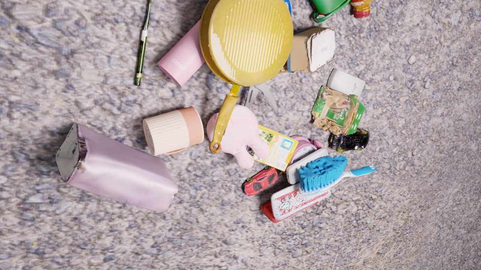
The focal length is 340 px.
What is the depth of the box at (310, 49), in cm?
80.1
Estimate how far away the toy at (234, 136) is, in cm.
81.5
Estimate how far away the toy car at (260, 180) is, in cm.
94.0
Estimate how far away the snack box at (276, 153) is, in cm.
87.5
